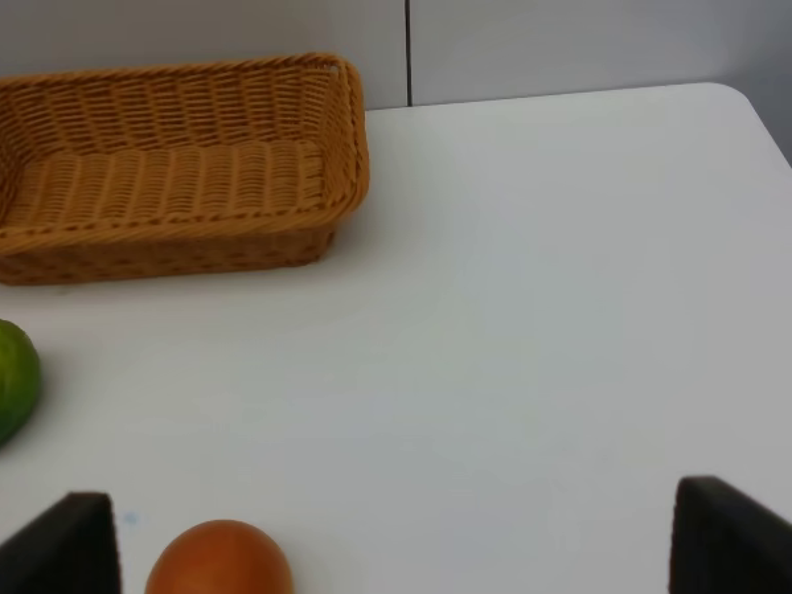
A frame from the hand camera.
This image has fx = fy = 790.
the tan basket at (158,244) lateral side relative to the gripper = left
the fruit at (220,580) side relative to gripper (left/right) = left
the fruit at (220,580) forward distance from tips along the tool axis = 17.2cm
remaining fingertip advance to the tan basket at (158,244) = 37.9cm
